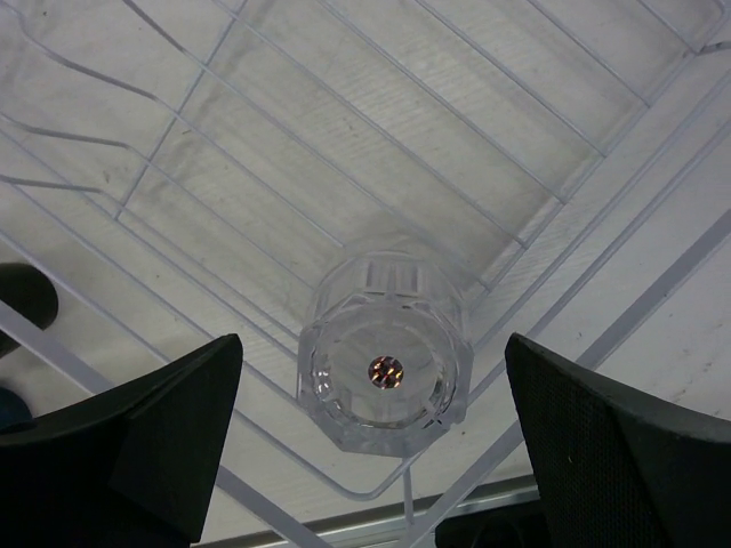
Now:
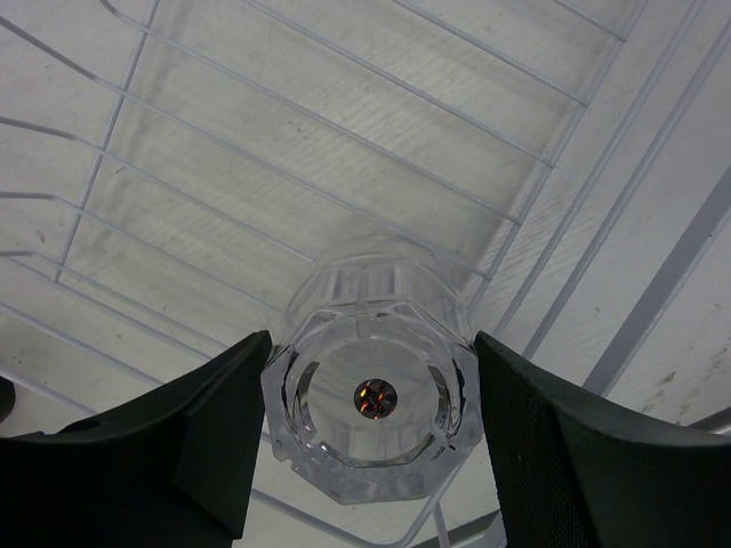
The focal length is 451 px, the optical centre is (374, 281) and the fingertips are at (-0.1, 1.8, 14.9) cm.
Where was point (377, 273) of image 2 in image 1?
[403, 270]
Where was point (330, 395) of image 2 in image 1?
[346, 364]
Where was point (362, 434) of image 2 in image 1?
[361, 400]
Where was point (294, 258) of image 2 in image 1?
[325, 239]
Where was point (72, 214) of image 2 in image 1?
[139, 163]
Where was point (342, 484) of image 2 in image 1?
[345, 435]
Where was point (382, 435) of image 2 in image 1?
[376, 404]
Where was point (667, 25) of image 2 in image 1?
[690, 100]
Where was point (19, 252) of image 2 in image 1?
[90, 189]
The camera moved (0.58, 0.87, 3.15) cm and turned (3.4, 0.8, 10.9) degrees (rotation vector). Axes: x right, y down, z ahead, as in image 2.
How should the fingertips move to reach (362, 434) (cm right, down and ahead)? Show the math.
Match in image 1: (361, 400)
Lens distortion: small
Without the rotation = (361, 400) rotated by (-3.4, -0.8, -10.9) degrees = (380, 430)
Disparity in x = 380 − 362 = 18 px
Pixels from centre = 380 − 374 = 6 px
Depth = (focal length × move right − pixels from centre × move ahead) ÷ disparity = (451 × 0.58 − 6 × 3.15) ÷ 18 = (261.58 − 18.9) ÷ 18 = 242.68 ÷ 18 = 13.5 cm
Right of the camera = (x − centre x) × depth ÷ focal length = (362 − 374) × 13.5 ÷ 451 = -0.4 cm
Down from the camera = (y − centre y) × depth ÷ focal length = (434 − 281) × 13.5 ÷ 451 = 4.6 cm
From the fingertips = (right, down, depth) − fingertips = (-0.4, 4.6, 13.5) − (-0.1, 1.8, 14.9) = (-0.3, 2.8, -1.4) cm
Would the fingertips close on that exact spot? maybe
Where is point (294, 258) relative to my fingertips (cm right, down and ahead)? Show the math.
Match in image 1: (325, 239)
Lens distortion: small
Without the rotation = (325, 239) rotated by (-3.4, -0.8, -10.9) degrees = (314, 276)
Disparity in x = 314 − 294 = 20 px
Pixels from centre = 314 − 374 = -60 px
Depth = (focal length × move right − pixels from centre × move ahead) ÷ disparity = (451 × 0.58 − (-60) × 3.15) ÷ 20 = (261.58 − (-189)) ÷ 20 = 450.58 ÷ 20 = 22.5 cm
Right of the camera = (x − centre x) × depth ÷ focal length = (294 − 374) × 22.5 ÷ 451 = -4.0 cm
Down from the camera = (y − centre y) × depth ÷ focal length = (258 − 281) × 22.5 ÷ 451 = -1.1 cm
From the fingertips = (right, down, depth) − fingertips = (-4.0, -1.1, 22.5) − (-0.1, 1.8, 14.9) = (-3.9, -2.9, 7.6) cm
Would the fingertips close on that exact spot? no
